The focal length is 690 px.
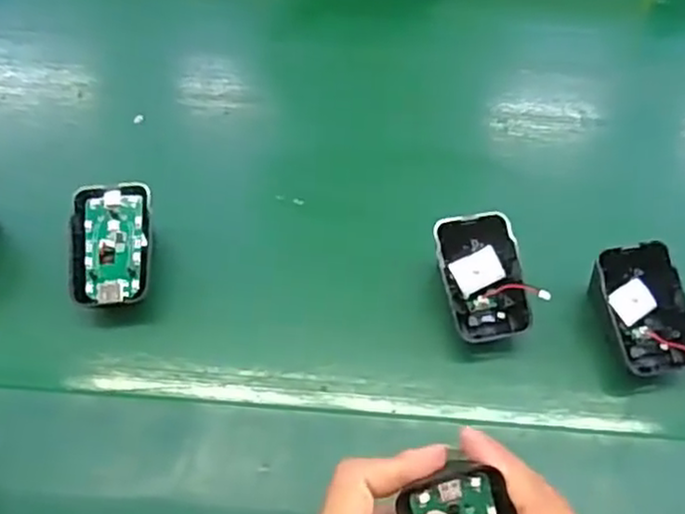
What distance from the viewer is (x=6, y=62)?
522mm

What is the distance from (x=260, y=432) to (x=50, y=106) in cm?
29.9

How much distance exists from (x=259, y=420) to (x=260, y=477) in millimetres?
27

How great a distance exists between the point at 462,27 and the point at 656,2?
0.173 metres

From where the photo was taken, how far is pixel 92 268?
39.3 centimetres

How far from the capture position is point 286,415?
1.162 feet

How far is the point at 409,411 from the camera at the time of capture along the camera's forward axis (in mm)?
370

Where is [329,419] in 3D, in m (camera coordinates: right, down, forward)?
(-0.006, 0.083, 0.358)

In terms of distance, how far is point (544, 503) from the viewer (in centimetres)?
26.1

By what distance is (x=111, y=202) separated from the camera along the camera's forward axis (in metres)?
0.404

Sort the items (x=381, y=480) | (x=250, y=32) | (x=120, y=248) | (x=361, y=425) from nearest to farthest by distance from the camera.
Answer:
(x=381, y=480), (x=361, y=425), (x=120, y=248), (x=250, y=32)

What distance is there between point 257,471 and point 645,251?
235mm

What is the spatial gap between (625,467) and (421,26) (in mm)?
437

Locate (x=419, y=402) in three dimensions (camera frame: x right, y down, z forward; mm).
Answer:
(41, 78, 372)

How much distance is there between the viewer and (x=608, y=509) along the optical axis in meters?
0.335

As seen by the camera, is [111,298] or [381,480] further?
[111,298]

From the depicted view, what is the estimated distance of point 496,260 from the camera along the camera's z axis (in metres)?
0.390

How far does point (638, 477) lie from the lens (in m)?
0.343

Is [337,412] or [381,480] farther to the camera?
[337,412]

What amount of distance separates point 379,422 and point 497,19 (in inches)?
16.60

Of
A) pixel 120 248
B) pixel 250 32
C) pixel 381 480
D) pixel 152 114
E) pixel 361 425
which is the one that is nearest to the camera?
pixel 381 480

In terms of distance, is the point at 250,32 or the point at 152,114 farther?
the point at 250,32

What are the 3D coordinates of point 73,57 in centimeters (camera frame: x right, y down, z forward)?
(-20.7, -15.5, 53.7)
